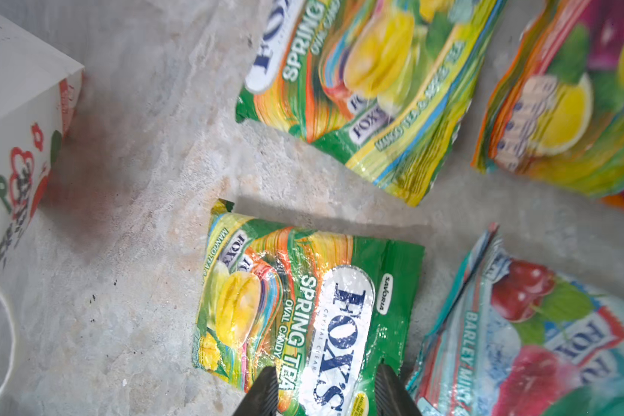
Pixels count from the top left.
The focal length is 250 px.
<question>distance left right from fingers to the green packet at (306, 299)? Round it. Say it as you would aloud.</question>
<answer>Left one centimetre.</answer>
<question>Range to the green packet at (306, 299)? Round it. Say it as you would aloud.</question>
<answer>Fifteen centimetres.</answer>
